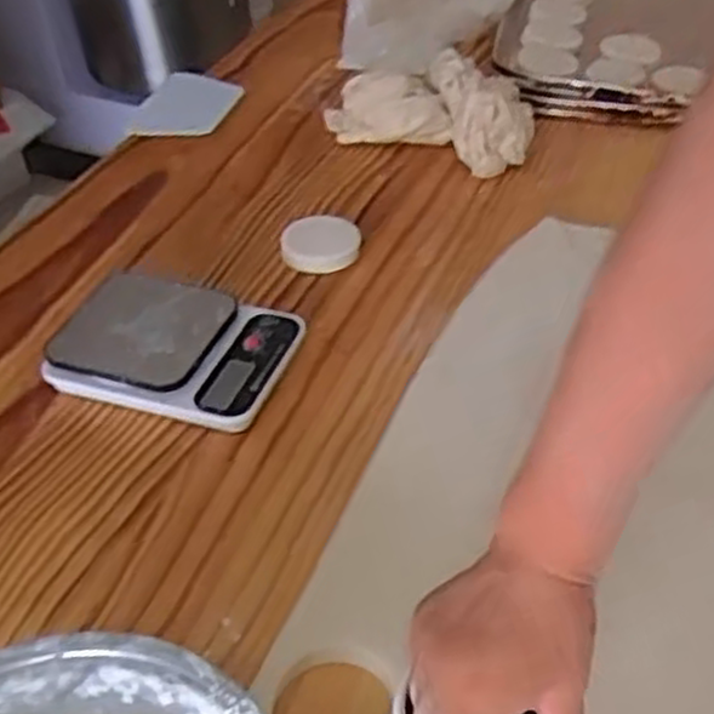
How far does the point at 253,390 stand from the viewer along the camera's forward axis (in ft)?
2.21

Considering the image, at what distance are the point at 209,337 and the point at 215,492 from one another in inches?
5.00

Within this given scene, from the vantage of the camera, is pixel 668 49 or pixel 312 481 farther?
pixel 668 49

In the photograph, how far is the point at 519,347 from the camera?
0.67 meters

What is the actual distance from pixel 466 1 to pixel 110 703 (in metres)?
0.80

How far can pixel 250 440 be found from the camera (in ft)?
2.16

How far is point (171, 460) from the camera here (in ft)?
2.15

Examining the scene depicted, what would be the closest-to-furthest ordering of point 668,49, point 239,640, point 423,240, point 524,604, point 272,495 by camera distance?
point 524,604 → point 239,640 → point 272,495 → point 423,240 → point 668,49

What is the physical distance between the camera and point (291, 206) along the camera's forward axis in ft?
2.80

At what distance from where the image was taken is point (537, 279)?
0.73m

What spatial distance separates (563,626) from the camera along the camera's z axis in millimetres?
384

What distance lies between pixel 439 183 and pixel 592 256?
18.9 cm

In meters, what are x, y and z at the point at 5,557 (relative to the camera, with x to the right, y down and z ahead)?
(-0.235, 0.135, 0.602)

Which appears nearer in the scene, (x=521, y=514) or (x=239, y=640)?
(x=521, y=514)

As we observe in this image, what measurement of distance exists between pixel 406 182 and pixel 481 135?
85mm

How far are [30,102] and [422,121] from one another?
87.8 cm

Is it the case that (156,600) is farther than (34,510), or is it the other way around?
(34,510)

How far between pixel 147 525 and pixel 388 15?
2.006 ft

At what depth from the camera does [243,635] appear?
21.16 inches

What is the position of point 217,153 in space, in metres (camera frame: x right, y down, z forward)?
(-0.132, -0.192, 0.907)

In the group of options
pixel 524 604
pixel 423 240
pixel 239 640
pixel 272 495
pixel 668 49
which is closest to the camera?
pixel 524 604

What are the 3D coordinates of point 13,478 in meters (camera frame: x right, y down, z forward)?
(-0.244, 0.089, 0.648)

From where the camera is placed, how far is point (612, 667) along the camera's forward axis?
1.514 feet
